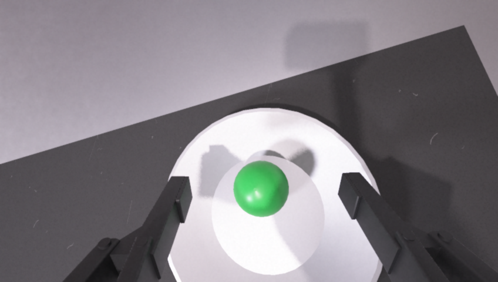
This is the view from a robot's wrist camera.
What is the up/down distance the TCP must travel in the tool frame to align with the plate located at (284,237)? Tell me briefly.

Roughly 7 centimetres down.

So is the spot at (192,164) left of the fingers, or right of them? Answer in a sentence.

That's left.

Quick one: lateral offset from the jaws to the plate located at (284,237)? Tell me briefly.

About 2 centimetres right.

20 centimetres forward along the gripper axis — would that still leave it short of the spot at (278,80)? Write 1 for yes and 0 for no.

0

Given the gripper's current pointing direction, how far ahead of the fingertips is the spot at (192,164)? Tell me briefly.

Around 6 centimetres forward.

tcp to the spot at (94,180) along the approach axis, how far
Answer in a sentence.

It's 9 centimetres.

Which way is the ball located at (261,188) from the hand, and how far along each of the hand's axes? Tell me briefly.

About 0 centimetres left, 1 centimetre down and 1 centimetre forward.

